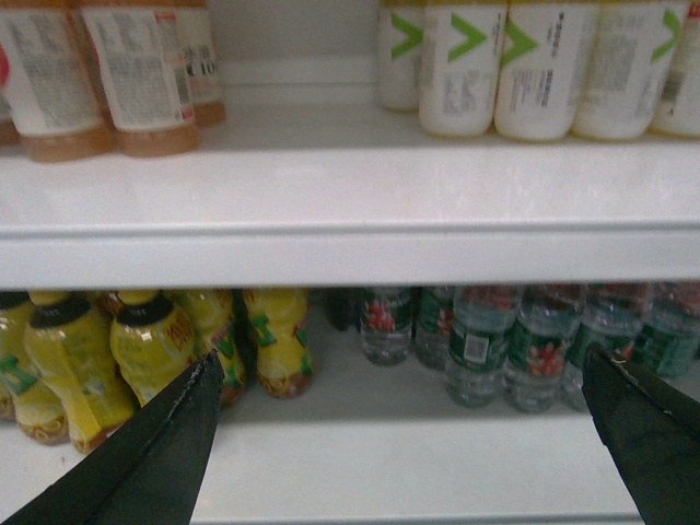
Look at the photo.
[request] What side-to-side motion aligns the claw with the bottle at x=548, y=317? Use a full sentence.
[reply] Lining my fingers up with the bottle at x=548, y=317 takes a sideways move of 0.176 m to the right.
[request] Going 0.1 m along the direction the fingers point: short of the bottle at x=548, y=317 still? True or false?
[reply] True
